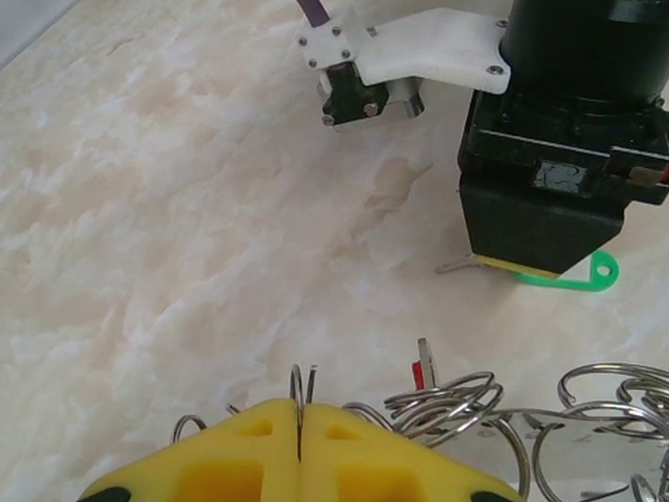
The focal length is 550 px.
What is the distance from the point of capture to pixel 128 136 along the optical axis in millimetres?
411

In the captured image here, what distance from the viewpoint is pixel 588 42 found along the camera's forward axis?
16.5 centimetres

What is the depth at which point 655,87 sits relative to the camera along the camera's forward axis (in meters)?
0.179

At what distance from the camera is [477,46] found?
193mm

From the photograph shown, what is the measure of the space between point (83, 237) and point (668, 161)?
0.340 metres

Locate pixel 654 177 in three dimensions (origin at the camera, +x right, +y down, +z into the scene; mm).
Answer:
(100, -23, 178)

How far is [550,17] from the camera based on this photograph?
0.167m

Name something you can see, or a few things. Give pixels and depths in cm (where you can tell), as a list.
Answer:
- desk (138, 240): 35.6 cm
- keyring (474, 405)
- red-headed key (418, 373)

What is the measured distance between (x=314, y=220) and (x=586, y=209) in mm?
164

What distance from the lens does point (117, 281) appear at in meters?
0.344

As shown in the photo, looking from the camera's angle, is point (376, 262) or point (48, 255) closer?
point (376, 262)

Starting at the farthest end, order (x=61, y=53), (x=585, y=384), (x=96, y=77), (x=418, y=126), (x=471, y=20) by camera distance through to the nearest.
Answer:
(x=61, y=53) > (x=96, y=77) > (x=418, y=126) > (x=585, y=384) > (x=471, y=20)

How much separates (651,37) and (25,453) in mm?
347

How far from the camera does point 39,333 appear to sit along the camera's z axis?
34.0 centimetres

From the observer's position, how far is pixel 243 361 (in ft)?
0.967

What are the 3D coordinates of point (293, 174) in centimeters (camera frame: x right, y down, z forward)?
(-2.6, -4.9, 34.8)

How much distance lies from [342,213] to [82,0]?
416mm

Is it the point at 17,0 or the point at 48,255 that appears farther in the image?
the point at 17,0
